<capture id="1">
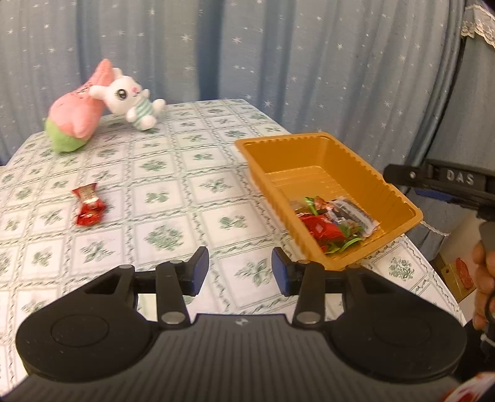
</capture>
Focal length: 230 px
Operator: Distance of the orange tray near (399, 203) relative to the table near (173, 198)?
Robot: They're about 37.3 centimeters apart.
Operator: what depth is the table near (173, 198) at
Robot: Maybe 36.9 centimeters.
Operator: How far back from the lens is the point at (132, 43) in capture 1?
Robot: 62.5 centimeters from the camera.
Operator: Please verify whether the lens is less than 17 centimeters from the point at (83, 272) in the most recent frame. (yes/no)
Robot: No
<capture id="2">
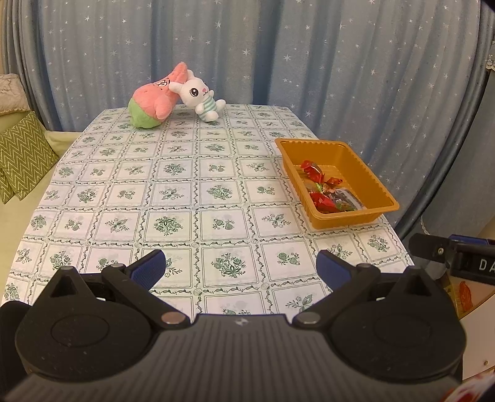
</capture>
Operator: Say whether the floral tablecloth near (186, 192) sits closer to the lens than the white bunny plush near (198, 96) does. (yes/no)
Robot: Yes
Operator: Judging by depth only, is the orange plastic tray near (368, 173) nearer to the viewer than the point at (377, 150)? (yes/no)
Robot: Yes
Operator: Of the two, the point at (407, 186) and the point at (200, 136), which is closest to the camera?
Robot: The nearer one is the point at (200, 136).
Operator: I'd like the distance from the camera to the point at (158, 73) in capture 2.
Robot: Somewhere near 97.4 centimeters.
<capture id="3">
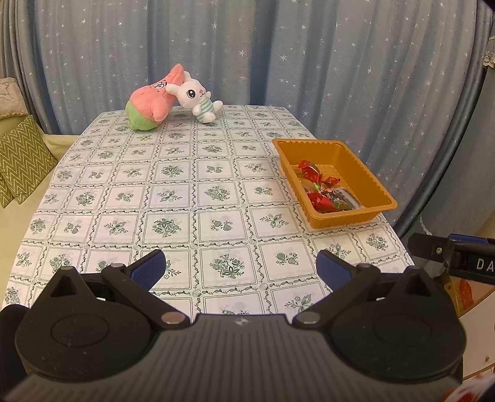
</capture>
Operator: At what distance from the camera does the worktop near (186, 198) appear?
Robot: Close to 47.9 centimeters.
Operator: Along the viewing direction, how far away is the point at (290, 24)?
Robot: Roughly 74.9 centimeters from the viewpoint.
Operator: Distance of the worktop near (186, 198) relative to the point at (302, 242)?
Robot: 25.2 centimeters
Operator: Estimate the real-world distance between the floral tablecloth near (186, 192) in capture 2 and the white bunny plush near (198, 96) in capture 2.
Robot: About 36.9 centimeters.
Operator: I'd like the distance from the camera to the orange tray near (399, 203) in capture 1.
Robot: Depth: 31.5 centimeters.
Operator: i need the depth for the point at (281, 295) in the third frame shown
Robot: Maybe 33.0 centimeters.
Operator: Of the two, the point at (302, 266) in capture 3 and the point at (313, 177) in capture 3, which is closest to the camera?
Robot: The point at (302, 266) in capture 3.
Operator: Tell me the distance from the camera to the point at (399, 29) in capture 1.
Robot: I'd estimate 66.5 centimeters.
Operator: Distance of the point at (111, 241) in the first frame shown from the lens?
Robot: Depth: 29.0 centimeters.
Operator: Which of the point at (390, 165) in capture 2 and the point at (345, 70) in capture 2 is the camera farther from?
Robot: The point at (390, 165) in capture 2 is deeper.
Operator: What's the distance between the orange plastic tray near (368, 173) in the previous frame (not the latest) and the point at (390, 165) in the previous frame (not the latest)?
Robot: ~89.5 centimeters
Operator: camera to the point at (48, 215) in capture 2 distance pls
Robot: The point at (48, 215) in capture 2 sits about 37.9 centimeters away.
